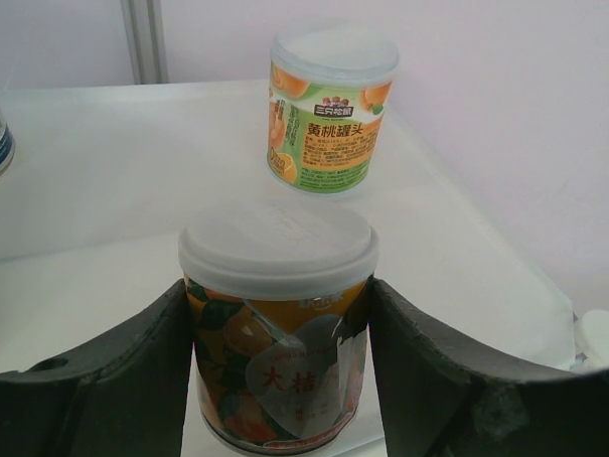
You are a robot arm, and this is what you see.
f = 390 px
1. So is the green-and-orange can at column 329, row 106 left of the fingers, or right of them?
right
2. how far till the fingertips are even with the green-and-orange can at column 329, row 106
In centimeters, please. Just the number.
11.4
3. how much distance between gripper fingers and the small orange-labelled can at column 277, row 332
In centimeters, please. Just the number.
4.6
